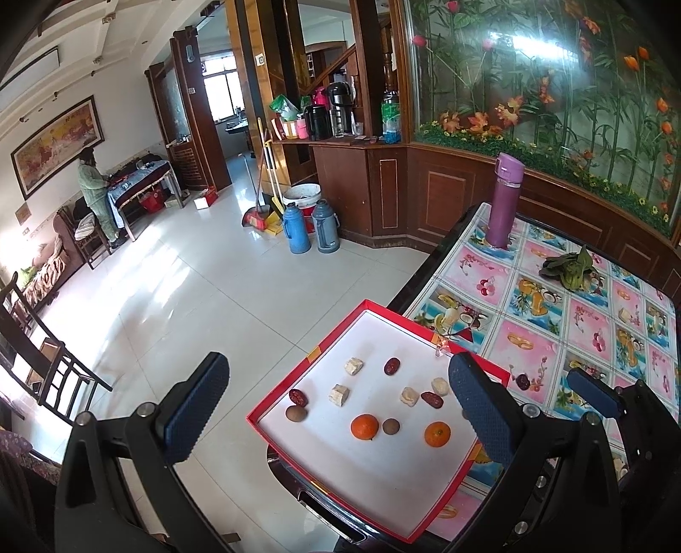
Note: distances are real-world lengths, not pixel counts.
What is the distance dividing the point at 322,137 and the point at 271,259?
0.931m

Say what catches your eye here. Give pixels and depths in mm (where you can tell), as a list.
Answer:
- table (596, 335)
- dark red date (299, 397): 325 mm
- person (96, 191)

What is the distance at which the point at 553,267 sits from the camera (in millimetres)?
422

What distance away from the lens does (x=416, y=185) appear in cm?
146.7

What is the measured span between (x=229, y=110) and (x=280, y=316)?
16.318 feet

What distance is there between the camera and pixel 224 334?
139.1cm

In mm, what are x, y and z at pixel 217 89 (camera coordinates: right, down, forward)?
(-2392, -3790, 3759)

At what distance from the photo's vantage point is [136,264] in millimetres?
2143

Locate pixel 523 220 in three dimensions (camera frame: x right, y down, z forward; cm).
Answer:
(54.2, -17.5, 61.1)

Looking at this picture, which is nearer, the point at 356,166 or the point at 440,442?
the point at 440,442

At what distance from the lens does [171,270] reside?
6.418 feet

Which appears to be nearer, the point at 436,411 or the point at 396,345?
the point at 436,411

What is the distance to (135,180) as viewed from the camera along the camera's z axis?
2.379 meters

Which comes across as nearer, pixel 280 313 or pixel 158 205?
pixel 280 313

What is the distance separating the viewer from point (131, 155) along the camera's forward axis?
307.4cm

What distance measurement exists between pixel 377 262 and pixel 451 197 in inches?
25.08

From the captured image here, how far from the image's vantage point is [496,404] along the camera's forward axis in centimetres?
6.8

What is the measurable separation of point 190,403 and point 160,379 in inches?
62.01
